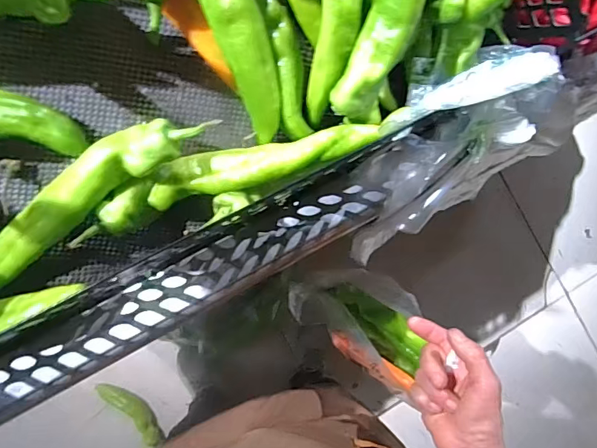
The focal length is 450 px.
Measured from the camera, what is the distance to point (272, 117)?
0.44 metres

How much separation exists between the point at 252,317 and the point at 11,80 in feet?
3.02

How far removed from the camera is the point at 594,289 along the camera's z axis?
141.6cm

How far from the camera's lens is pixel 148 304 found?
49.4 centimetres

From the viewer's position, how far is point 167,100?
0.45m

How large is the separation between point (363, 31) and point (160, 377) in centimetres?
120.6

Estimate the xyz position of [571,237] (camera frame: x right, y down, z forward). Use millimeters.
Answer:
(913, 46, 1430)

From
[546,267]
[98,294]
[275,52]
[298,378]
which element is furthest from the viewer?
[546,267]

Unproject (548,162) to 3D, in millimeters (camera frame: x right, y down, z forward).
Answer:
(806, -198, 1385)

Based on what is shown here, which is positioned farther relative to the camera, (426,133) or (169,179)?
(426,133)

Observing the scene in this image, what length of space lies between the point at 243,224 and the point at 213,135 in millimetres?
99

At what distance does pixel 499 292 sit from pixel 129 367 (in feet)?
3.64

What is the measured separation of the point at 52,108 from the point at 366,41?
284 millimetres

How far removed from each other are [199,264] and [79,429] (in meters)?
1.08

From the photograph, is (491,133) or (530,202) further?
(530,202)

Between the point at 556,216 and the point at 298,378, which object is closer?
the point at 298,378

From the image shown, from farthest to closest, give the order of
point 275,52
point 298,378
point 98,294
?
point 298,378
point 98,294
point 275,52

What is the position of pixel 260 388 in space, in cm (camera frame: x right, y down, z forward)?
(-9.7, 44.0, 125.0)

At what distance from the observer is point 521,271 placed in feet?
4.51

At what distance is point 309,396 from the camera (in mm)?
712

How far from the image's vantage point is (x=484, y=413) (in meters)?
0.38

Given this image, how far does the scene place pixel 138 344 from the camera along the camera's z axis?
0.50 meters

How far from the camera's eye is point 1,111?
39.6 centimetres
